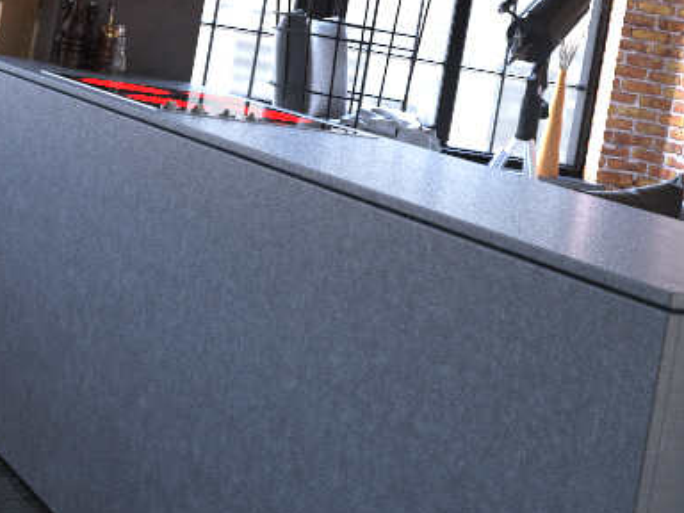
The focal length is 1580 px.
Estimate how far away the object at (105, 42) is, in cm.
418.7
